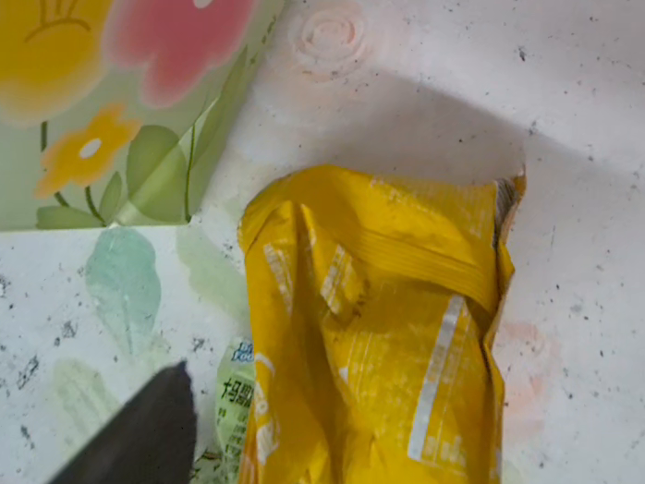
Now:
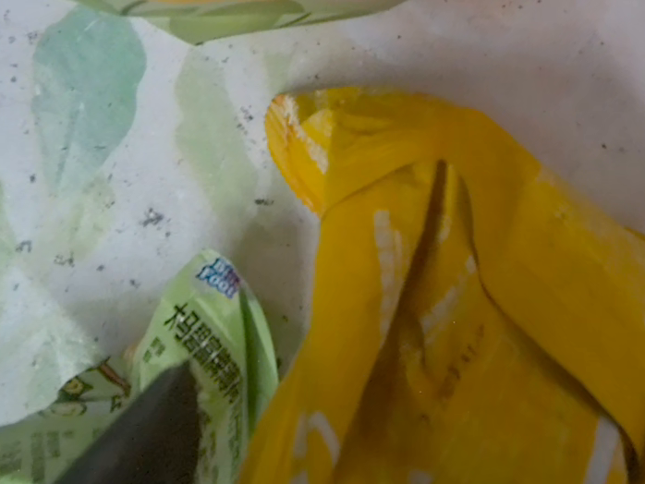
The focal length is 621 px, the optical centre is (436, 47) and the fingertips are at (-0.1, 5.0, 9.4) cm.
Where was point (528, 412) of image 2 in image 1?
[401, 311]
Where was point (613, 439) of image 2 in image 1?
[459, 303]
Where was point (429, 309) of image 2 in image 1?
[321, 285]
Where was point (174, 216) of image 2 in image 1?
[210, 335]
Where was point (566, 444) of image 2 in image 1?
[427, 318]
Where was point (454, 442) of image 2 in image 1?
[358, 340]
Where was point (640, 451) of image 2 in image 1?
[486, 304]
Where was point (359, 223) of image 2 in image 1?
[263, 253]
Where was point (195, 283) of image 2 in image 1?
[232, 364]
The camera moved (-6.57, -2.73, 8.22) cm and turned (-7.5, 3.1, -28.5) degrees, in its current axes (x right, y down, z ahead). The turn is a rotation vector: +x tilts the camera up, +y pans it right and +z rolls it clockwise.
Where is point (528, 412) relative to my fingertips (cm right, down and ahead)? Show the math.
In image 1: (401, 311)
Lens distortion: small
With the camera's turn undone = (401, 311) rotated by (7.5, -3.1, 28.5) degrees = (272, 170)
Shift in x = 272 − 528 = -256 px
Pixels from centre = 272 − 436 = -164 px
Depth = (focal length × move right − pixels from centre × move ahead) ÷ shift = (621 × (-6.57) − (-164) × 8.22) ÷ (-256) = (-4079.97 − (-1348.08)) ÷ (-256) = -2731.89 ÷ (-256) = 10.7 cm
Right of the camera ≈ 1.6 cm
Down from the camera ≈ 5.9 cm
Offset = (right, down, depth) − fingertips = (1.6, 5.9, 10.7) − (-0.1, 5.0, 9.4) = (1.7, 0.9, 1.3) cm
Would closing now pinch that exact spot? maybe
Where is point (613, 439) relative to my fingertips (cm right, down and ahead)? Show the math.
In image 1: (459, 303)
Lens distortion: small
With the camera's turn undone = (459, 303) rotated by (7.5, -3.1, 28.5) degrees = (326, 189)
Shift in x = 326 − 613 = -287 px
Pixels from centre = 326 − 436 = -110 px
Depth = (focal length × move right − pixels from centre × move ahead) ÷ shift = (621 × (-6.57) − (-110) × 8.22) ÷ (-287) = (-4079.97 − (-904.2)) ÷ (-287) = -3175.77 ÷ (-287) = 11.1 cm
Right of the camera ≈ 3.2 cm
Down from the camera ≈ 6.5 cm
Offset = (right, down, depth) − fingertips = (3.2, 6.5, 11.1) − (-0.1, 5.0, 9.4) = (3.3, 1.5, 1.7) cm
Would closing now pinch that exact spot? no
